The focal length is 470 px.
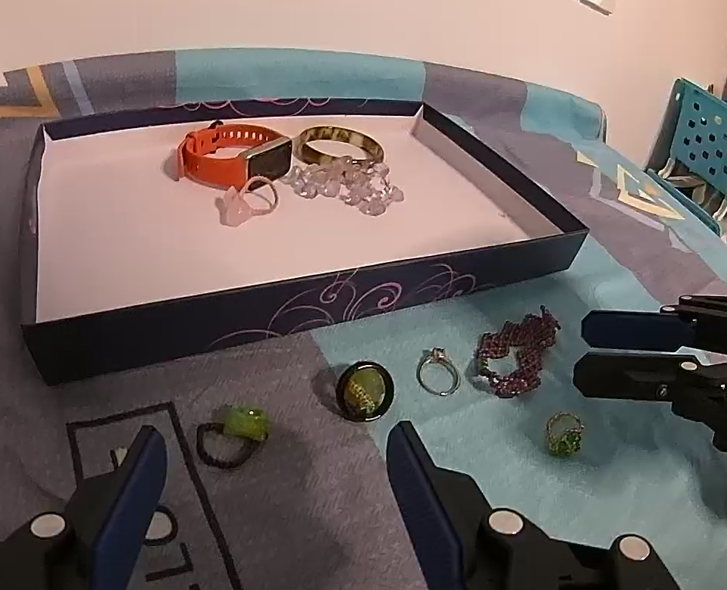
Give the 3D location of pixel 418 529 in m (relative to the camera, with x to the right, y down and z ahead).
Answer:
(0.013, 0.049, 0.089)

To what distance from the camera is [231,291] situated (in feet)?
0.507

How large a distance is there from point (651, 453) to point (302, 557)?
174mm

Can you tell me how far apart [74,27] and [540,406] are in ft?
1.335

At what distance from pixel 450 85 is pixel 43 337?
471 millimetres

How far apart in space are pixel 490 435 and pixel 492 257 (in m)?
0.087

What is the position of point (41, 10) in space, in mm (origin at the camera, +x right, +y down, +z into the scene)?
(-235, -230, 247)

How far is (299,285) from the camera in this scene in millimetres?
169

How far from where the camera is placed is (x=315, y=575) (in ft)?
0.395

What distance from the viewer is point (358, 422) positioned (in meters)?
0.165

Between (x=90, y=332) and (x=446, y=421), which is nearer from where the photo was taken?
(x=90, y=332)

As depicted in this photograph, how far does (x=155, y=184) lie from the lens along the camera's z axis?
24.4 centimetres

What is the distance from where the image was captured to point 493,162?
1.063ft

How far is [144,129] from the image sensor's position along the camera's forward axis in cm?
26.5

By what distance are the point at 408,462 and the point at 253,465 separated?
63mm

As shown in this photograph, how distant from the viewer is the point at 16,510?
103mm

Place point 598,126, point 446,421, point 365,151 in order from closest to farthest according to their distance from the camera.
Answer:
point 446,421
point 365,151
point 598,126

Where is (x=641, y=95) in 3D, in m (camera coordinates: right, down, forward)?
(0.527, -0.360, 0.687)

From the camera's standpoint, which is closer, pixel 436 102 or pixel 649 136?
pixel 436 102

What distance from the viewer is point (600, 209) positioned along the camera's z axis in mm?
376

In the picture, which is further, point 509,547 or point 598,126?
point 598,126

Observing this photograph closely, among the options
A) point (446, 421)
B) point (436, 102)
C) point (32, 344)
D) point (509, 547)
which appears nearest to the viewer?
point (509, 547)
